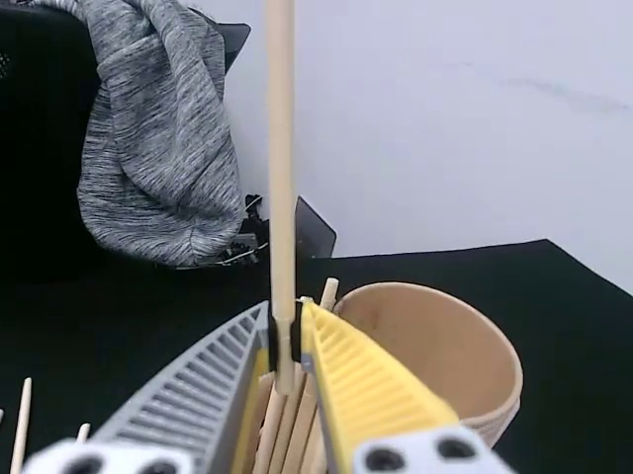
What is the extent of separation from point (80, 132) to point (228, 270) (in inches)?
8.08

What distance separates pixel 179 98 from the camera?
0.43 m

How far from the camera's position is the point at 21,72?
408 mm

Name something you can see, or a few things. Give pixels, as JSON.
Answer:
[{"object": "chopstick", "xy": [281, 149]}]

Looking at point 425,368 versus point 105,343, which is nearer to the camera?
point 425,368

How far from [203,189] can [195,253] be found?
6.3cm

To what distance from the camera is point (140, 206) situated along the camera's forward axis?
477 millimetres

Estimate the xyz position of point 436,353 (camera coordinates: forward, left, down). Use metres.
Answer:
(0.221, -0.064, 0.060)

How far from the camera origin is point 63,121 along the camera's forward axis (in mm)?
447

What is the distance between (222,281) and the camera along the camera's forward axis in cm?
45.9

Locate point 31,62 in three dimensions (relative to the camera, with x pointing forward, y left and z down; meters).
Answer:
(0.408, 0.249, -0.152)

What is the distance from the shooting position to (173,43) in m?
0.43

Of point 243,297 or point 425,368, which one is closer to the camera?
point 425,368

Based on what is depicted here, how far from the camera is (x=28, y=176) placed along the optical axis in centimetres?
45.4

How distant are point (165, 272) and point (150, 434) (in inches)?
15.47

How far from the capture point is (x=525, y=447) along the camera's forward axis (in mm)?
362

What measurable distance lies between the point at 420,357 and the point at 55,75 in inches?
16.13
